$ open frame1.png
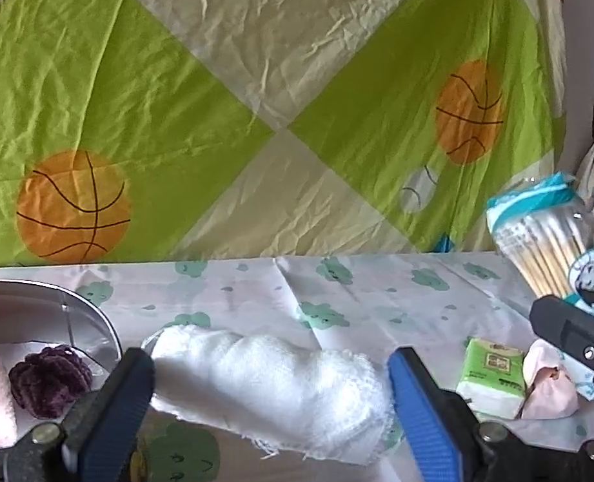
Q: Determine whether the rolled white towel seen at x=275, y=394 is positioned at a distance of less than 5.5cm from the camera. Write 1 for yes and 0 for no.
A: 0
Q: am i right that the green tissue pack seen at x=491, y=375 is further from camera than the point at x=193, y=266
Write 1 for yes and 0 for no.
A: 0
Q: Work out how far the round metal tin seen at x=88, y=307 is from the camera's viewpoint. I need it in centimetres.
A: around 23.0cm
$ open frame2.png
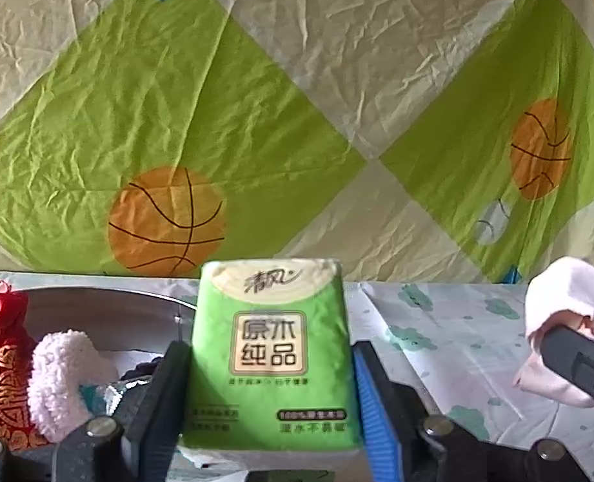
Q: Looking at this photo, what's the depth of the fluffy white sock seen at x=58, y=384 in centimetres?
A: around 16.3cm
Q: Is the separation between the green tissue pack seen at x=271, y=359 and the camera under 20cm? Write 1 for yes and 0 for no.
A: 1
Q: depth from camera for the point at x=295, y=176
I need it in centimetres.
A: around 46.5cm
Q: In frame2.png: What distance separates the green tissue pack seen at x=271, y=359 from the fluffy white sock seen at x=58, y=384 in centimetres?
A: around 13.0cm
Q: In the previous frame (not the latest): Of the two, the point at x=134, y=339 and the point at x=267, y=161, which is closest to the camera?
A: the point at x=134, y=339
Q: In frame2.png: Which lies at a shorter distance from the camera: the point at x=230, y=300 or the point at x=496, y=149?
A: the point at x=230, y=300
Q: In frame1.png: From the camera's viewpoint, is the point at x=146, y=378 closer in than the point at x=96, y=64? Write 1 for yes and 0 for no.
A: 1
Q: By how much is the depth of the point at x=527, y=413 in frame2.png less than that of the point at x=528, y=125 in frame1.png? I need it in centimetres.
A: 27.9cm
